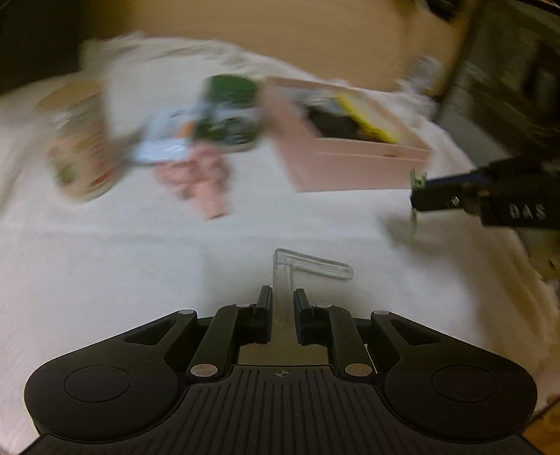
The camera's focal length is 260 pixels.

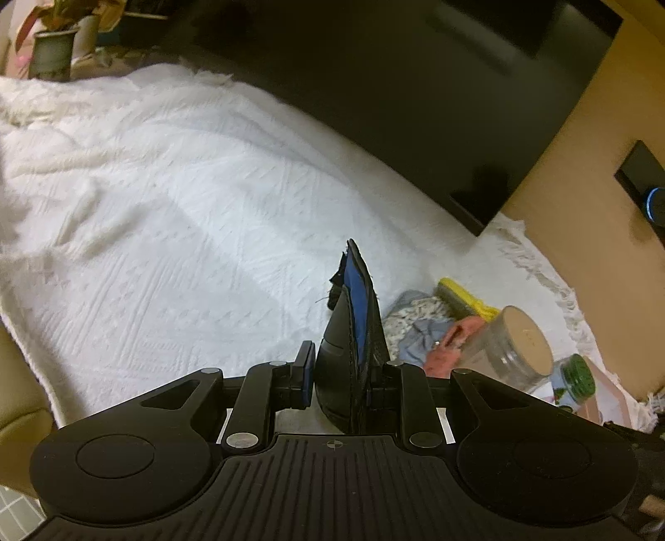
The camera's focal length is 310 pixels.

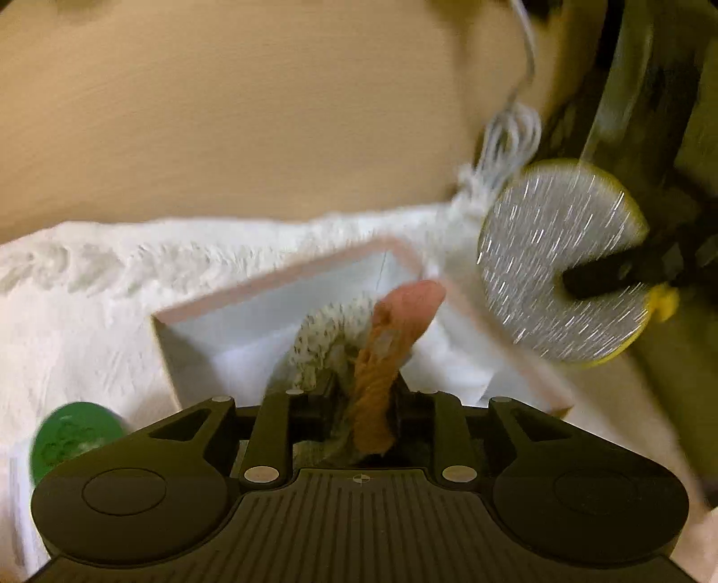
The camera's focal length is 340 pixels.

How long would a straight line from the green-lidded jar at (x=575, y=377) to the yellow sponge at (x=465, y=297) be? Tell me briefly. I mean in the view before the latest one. Just about 19.5 cm.
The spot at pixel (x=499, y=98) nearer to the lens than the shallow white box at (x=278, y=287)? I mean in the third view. no
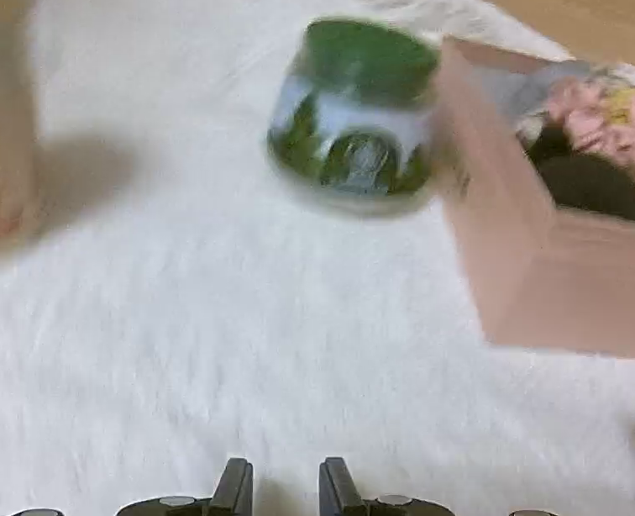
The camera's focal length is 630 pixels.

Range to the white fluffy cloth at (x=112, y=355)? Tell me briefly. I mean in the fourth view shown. The camera is 21.3 cm from the white fluffy cloth at (x=112, y=355).
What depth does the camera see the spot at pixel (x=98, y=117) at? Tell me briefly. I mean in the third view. 15.1 cm or so.
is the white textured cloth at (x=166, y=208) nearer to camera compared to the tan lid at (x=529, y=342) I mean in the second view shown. no
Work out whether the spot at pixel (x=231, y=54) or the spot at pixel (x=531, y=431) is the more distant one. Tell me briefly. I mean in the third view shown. The spot at pixel (x=231, y=54) is deeper.
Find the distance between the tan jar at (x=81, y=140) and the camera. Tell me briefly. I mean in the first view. 16.2 cm from the camera.
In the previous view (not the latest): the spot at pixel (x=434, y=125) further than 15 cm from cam yes
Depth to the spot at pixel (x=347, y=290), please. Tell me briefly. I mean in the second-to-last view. Approximately 27.8 cm.
